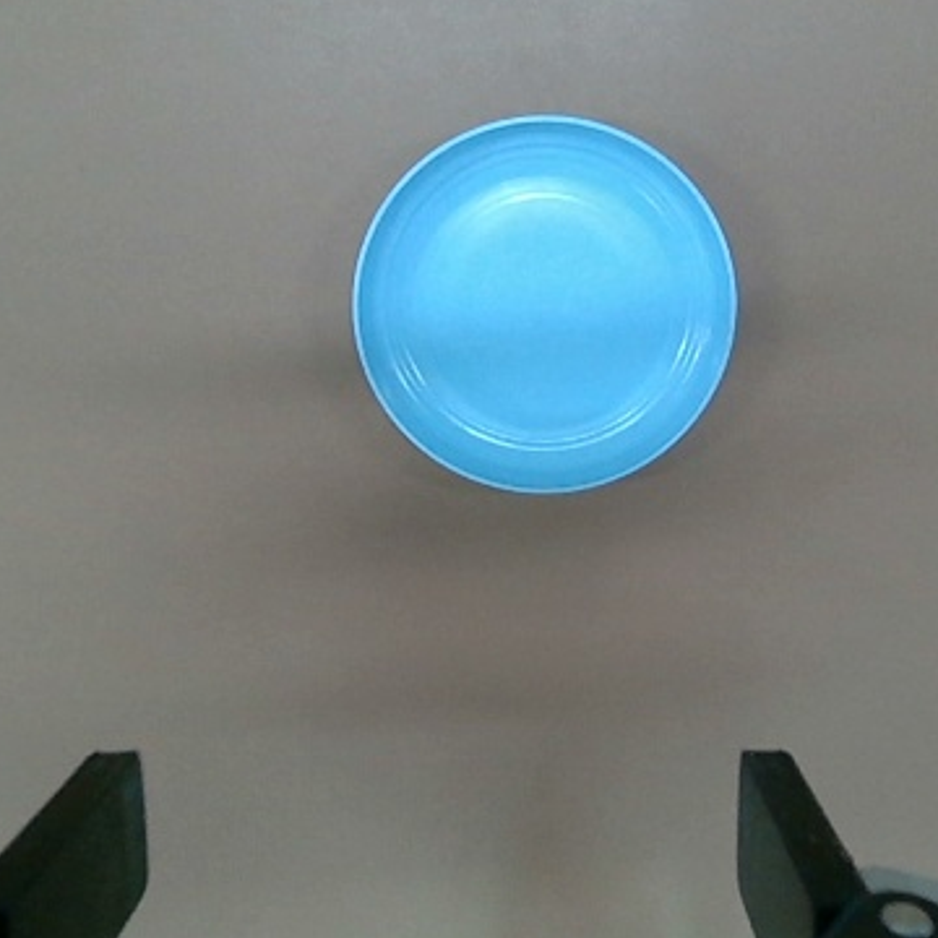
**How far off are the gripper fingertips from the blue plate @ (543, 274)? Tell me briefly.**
The blue plate @ (543, 274) lies roughly 391mm from the fingertips.

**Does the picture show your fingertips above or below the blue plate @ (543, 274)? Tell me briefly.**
In the picture, the fingertips are below the blue plate @ (543, 274).

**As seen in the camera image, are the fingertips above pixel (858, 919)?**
Yes.

